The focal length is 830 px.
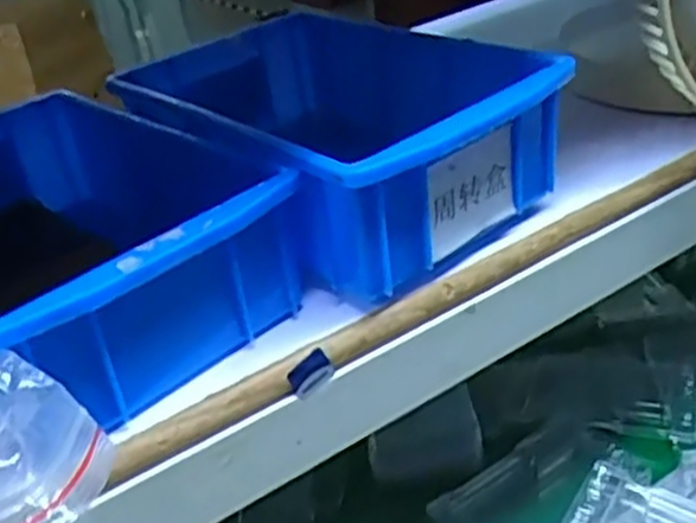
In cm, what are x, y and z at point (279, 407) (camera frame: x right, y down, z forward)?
(-2.7, 5.7, 32.4)

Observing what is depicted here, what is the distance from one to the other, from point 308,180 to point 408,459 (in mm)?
304

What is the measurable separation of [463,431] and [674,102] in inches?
9.79

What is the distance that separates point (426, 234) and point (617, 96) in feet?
0.639

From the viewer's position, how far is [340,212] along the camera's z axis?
1.035ft

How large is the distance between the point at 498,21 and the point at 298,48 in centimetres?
22.5

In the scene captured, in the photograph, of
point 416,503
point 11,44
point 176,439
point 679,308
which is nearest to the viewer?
point 176,439

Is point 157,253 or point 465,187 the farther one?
point 465,187

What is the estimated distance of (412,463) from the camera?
1.848 feet

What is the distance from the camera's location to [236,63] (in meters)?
0.459

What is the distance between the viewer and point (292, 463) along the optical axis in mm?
335

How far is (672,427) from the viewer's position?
1.770 ft

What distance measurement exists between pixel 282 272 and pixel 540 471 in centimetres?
29.3

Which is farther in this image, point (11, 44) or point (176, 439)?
point (11, 44)

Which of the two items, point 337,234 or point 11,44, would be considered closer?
point 337,234

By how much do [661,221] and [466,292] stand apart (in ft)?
0.406

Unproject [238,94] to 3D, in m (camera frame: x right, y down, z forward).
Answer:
(-0.061, -0.094, 0.466)

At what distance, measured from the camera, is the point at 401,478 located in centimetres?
56.4

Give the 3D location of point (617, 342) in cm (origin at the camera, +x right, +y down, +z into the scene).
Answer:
(21.1, 6.3, 65.4)

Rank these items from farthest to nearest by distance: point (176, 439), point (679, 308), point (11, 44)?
point (11, 44) > point (679, 308) > point (176, 439)

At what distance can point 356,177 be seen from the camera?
0.290m

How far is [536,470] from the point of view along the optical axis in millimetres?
546

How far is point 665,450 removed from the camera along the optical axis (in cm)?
53.6
